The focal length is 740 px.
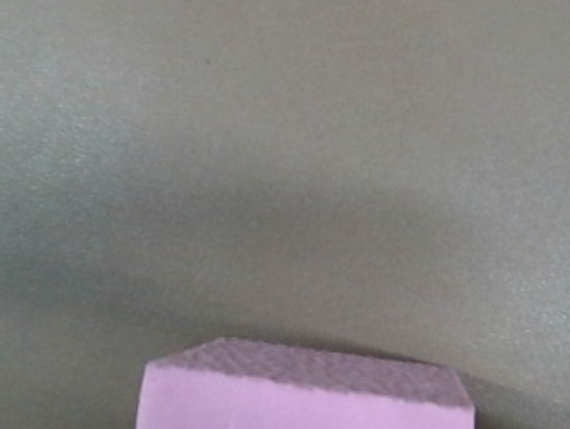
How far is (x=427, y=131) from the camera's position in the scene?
0.615ft

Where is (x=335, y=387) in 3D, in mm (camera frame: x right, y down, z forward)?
(9, 31, 131)

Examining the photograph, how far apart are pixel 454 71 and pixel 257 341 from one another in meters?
0.086

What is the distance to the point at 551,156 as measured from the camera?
182 mm

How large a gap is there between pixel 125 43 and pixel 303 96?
50 mm

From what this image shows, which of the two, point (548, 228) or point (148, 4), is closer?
point (548, 228)

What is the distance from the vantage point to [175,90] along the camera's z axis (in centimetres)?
20.0

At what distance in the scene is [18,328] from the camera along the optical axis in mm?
202

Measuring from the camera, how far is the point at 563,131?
0.182 meters

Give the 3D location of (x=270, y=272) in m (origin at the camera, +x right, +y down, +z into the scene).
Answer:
(-0.003, 0.015, 0.192)

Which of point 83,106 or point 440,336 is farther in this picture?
point 83,106

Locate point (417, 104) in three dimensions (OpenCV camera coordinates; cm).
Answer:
(3.5, -2.8, 18.8)

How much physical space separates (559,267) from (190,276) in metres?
0.094

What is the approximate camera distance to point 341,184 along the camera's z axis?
19.0 cm

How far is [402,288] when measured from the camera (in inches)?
7.31

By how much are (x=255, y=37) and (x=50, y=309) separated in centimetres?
8.9

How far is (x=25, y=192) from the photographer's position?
0.204 metres

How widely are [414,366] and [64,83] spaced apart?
118 millimetres

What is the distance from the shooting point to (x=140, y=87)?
20.1cm

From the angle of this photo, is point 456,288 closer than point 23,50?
Yes

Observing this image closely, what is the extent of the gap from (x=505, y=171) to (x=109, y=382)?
115 millimetres
